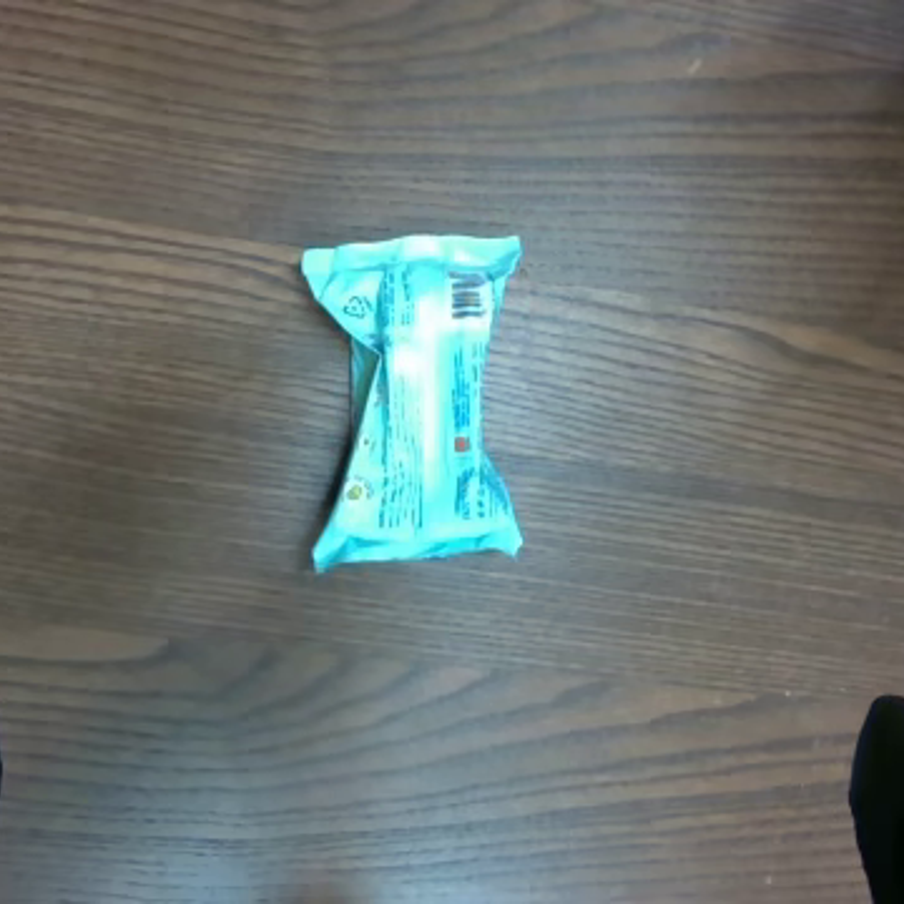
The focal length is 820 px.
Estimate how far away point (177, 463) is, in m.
0.326
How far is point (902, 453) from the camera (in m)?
0.363
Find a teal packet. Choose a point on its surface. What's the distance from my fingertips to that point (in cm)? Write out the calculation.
Where the fingertips would meet: pixel (404, 743), depth ≈ 9.5 cm
Teal packet: pixel (413, 290), depth ≈ 30.3 cm
Forward = object depth − fingertip depth = 30.3 − 9.5 = 20.8 cm
Right of the fingertips ≈ 0.1 cm
Down from the fingertips ≈ -9.5 cm
Total distance = √(forward² + right² + down²) = √(20.8² + 0.1² + (-9.5)²) = 22.9 cm
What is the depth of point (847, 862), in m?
0.363
